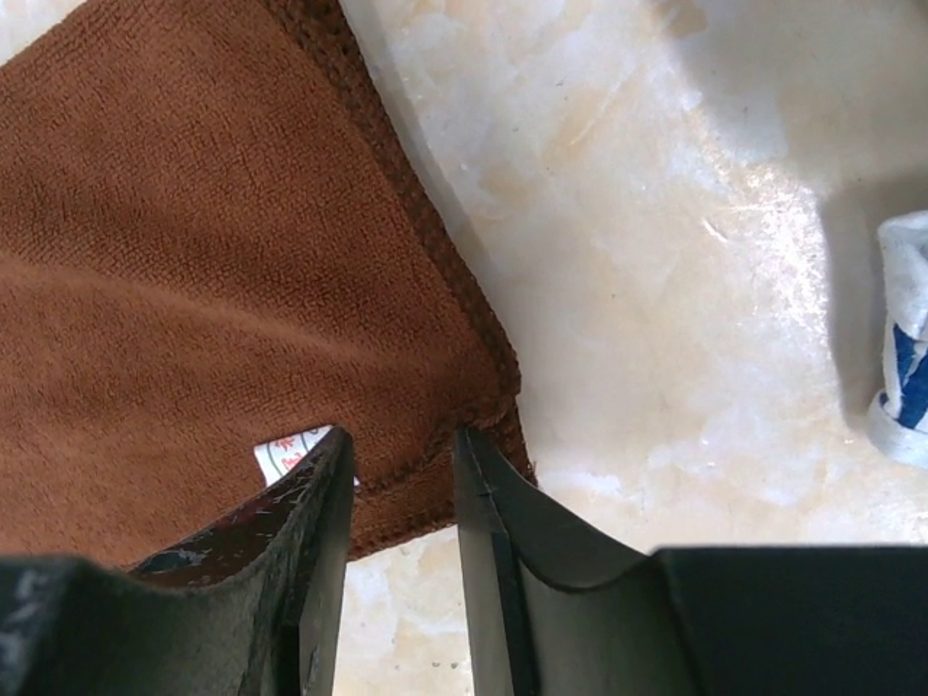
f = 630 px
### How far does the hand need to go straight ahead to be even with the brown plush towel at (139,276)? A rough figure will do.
Around 4 cm forward.

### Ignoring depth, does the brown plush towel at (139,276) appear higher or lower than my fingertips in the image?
The brown plush towel at (139,276) is higher in the image.

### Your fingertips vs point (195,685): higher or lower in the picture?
In the picture, the fingertips appear higher than point (195,685).

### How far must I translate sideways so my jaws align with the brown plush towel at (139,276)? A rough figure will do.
Close to 7 cm left.

